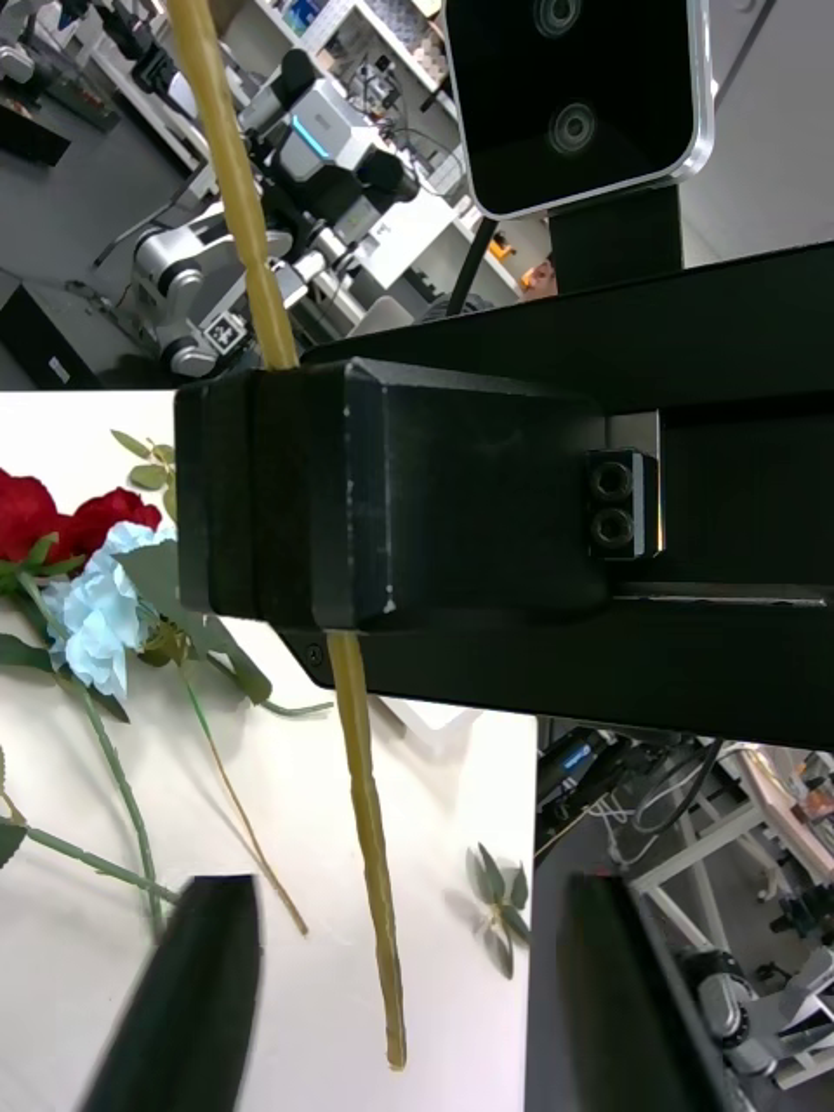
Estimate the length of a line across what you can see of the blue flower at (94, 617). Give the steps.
Physical span ≈ 10.6 cm
Edge pixels: (74, 674), (128, 523)
Span in the image = √((128 - 74)² + (674 - 523)²) = 160 px
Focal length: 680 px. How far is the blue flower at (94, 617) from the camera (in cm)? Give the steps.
Depth = focal length × physical span / span in the image = 680 × 10.6 / 160 = 45.0 cm
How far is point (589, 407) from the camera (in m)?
0.092
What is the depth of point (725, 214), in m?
4.477
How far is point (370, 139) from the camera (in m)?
1.920
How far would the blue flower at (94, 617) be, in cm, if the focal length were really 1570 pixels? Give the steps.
Depth = focal length × physical span / span in the image = 1570 × 10.6 / 160 = 104.0 cm
